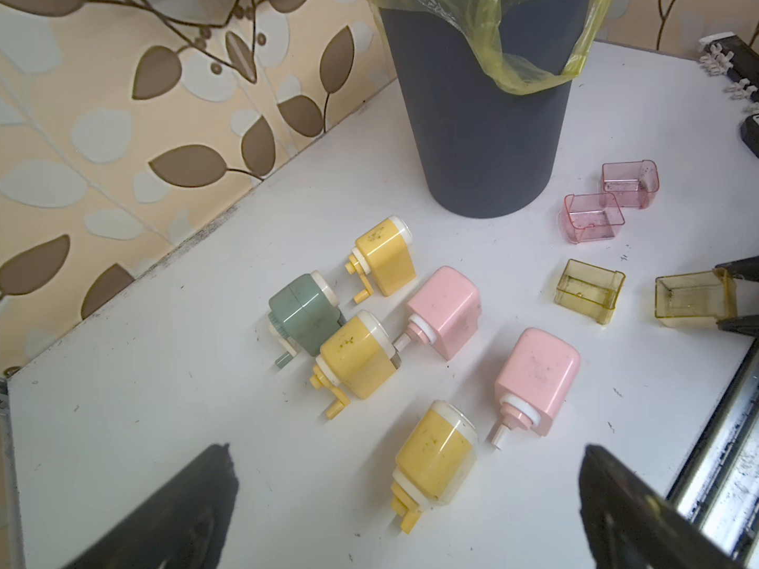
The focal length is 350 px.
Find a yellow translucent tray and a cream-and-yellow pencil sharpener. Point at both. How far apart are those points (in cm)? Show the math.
Yellow translucent tray: pixel (590, 286), depth ≈ 40.5 cm
Cream-and-yellow pencil sharpener: pixel (381, 254), depth ≈ 40.6 cm
Offset in the image plane ≈ 24.4 cm
Depth offset = 40.6 - 40.5 = 0.1 cm
Straight-line distance = sqrt(offset in the image plane^2 + depth offset^2) = sqrt(24.4^2 + 0.1^2) = 24.4 cm
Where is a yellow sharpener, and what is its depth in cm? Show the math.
Position in the image: (356, 361)
Edges: (324, 387), (387, 335)
Size in pixels = sqrt((387 - 324)^2 + (387 - 335)^2) = 82 px
Actual size ≈ 7.7 cm
Distance = focal length * actual size / size in pixels = 350 * 7.7 / 82 = 32.9 cm
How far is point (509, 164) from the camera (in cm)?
41.7
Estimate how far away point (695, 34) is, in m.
0.615
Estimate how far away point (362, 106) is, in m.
0.724
